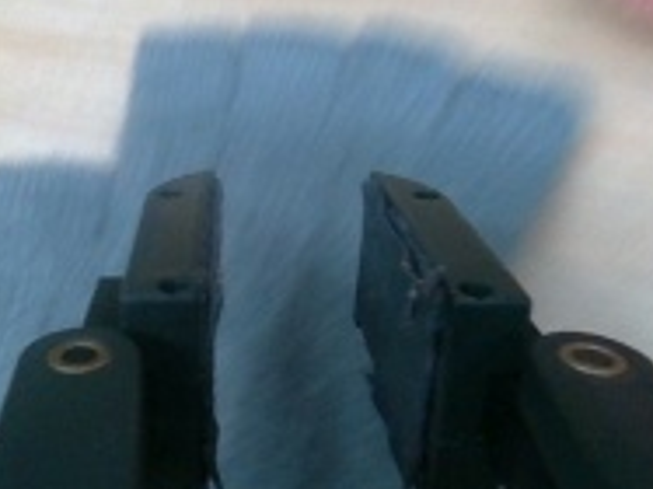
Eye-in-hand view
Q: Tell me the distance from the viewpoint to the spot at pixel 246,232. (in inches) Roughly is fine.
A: Estimated at 5 inches.
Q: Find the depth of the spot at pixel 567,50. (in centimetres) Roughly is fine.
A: Its depth is about 17 centimetres.
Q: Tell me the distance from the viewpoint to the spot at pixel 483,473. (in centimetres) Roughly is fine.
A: About 8 centimetres.
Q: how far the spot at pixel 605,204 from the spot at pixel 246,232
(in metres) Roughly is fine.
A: That's roughly 0.07 metres.
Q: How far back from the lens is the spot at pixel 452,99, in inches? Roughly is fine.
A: The camera is 6 inches from the spot at pixel 452,99.
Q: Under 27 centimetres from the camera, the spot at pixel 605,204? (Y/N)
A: Y
